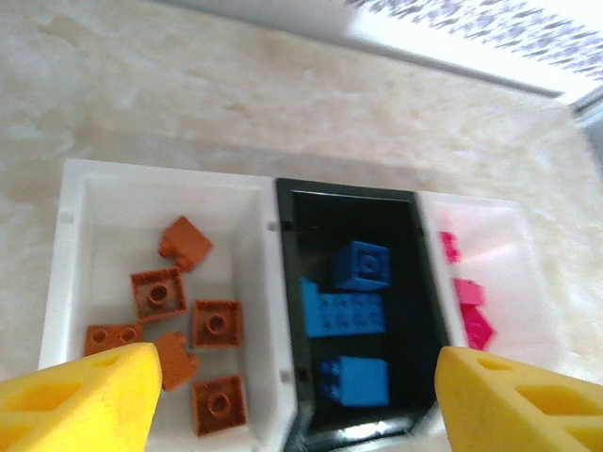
<question>to reach the blue brick at x=332, y=314 do the jaws go right? Answer in JSON.</question>
<answer>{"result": true}</answer>
<question>How far is the blue lego at x=361, y=264 displaced sideways from the gripper fingers, in inches? Answer in JSON. Positive means right.</question>
<answer>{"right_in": 2.0}</answer>
<question>Still short of the blue lego at x=361, y=264 after the jaws advance 10 inches straight ahead? Answer in JSON.</question>
<answer>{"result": false}</answer>
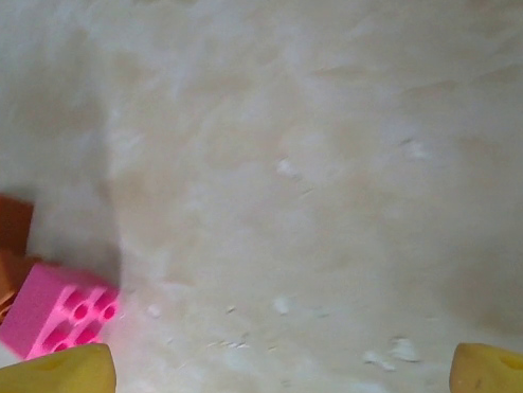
<question>to reach the pink lego at x=60, y=309 do the jaws go right? Answer in JSON.</question>
<answer>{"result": false}</answer>
<question>Still short of the pink lego at x=60, y=309 after the jaws advance 0.9 inches straight ahead? Answer in JSON.</question>
<answer>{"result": true}</answer>
